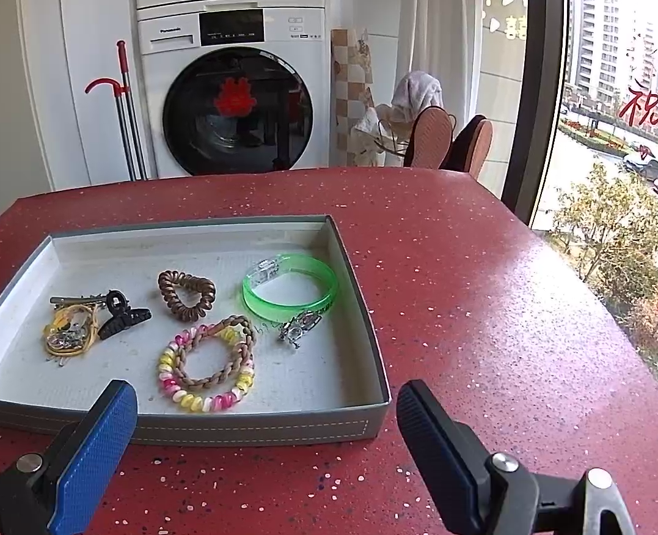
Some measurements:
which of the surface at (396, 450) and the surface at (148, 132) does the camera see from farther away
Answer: the surface at (148, 132)
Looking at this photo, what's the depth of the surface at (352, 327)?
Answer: 26.0 centimetres
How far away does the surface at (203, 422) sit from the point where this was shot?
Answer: 16.9 centimetres
